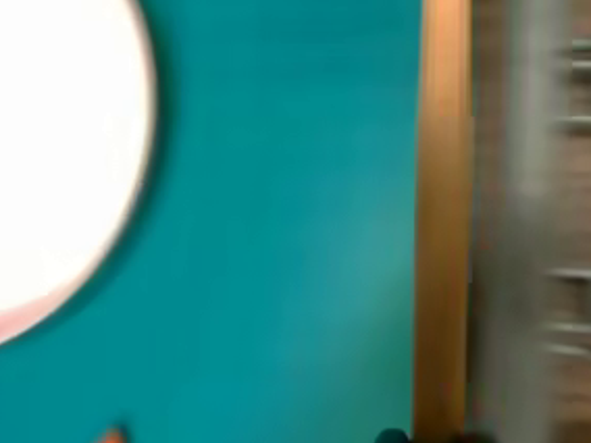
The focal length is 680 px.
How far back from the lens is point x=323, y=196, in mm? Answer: 257
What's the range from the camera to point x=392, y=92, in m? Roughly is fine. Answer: 0.25
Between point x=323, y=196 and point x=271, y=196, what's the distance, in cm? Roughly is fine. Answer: 2
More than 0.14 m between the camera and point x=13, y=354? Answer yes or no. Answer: Yes.
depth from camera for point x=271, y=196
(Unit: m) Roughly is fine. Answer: 0.26
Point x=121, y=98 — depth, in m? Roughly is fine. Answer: 0.28
